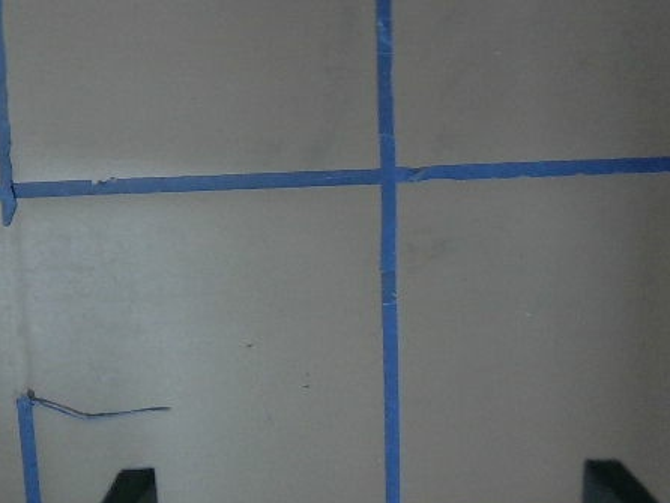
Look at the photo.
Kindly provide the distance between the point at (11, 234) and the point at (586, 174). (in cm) Approximately 37.6 centimeters
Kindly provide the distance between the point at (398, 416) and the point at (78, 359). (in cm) Approximately 21.9 centimeters
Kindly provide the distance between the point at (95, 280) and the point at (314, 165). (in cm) Approximately 16.3 centimeters
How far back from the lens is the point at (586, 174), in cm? Approximately 45.5 centimeters
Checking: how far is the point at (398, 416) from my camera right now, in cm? Approximately 47.9 centimeters
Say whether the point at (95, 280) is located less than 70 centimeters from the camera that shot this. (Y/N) Y
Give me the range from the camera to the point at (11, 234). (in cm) Approximately 45.1 centimeters
